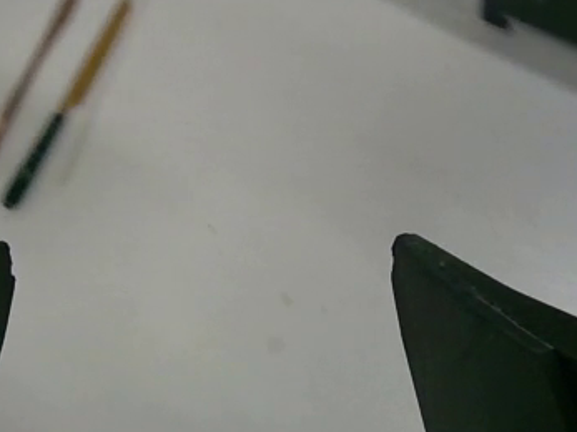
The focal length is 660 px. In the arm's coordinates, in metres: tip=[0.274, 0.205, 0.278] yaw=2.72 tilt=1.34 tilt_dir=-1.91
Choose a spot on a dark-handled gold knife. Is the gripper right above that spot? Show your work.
Dark-handled gold knife: pixel (72, 97)
Spot straight below the gripper: (369, 389)
Error right in the image ≈ -0.206 m
Error up in the image ≈ 0.227 m
Image right, in the arm's axes = (cos(yaw), sin(yaw)) = (cos(2.72), sin(2.72)) = (-0.912, 0.409)
Image up, in the arm's axes = (-sin(yaw), cos(yaw)) = (-0.409, -0.912)
Move = error right × image right + error up × image up = -0.206 × (-0.912, 0.409) + 0.227 × (-0.409, -0.912) = (0.095, -0.291) m
Target = tip + move = (0.274, 0.205) + (0.095, -0.291) = (0.369, -0.086) m
Distance to move = √(0.095² + (-0.291)²) = 0.306 m
Lined up (within 0.02 m)? 0.306 ≥ 0.02, so no
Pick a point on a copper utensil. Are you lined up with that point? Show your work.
Copper utensil: pixel (22, 88)
Spot straight below the gripper: (369, 389)
Error right in the image ≈ -0.254 m
Error up in the image ≈ 0.244 m
Image right, in the arm's axes = (cos(yaw), sin(yaw)) = (cos(2.72), sin(2.72)) = (-0.912, 0.409)
Image up, in the arm's axes = (-sin(yaw), cos(yaw)) = (-0.409, -0.912)
Move = error right × image right + error up × image up = -0.254 × (-0.912, 0.409) + 0.244 × (-0.409, -0.912) = (0.132, -0.326) m
Target = tip + move = (0.274, 0.205) + (0.132, -0.326) = (0.406, -0.121) m
Distance to move = √(0.132² + (-0.326)²) = 0.352 m
Lined up (within 0.02 m)? 0.352 ≥ 0.02, so no
